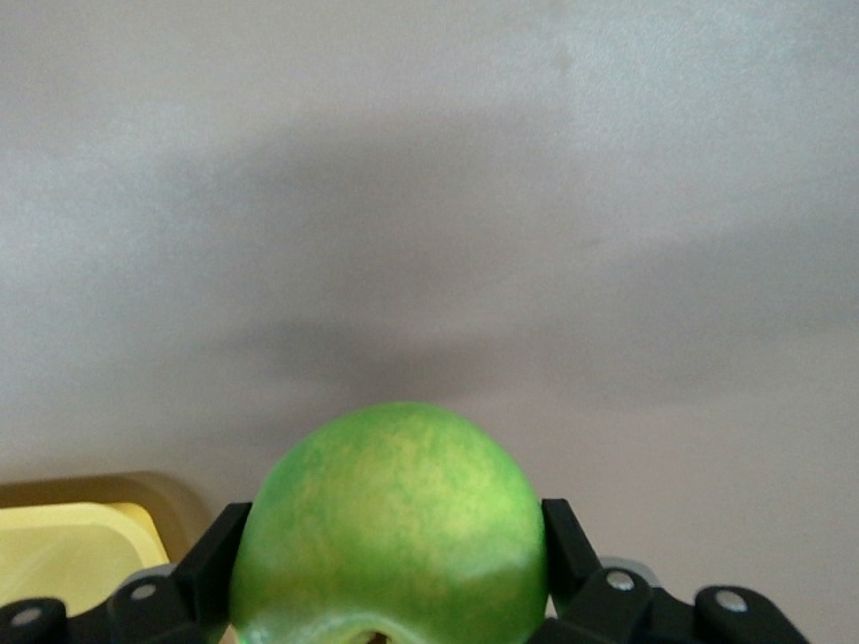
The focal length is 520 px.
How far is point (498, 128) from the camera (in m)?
0.23
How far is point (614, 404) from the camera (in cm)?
27.5
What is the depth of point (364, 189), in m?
0.25
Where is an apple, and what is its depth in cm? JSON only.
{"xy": [395, 526], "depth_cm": 10.9}
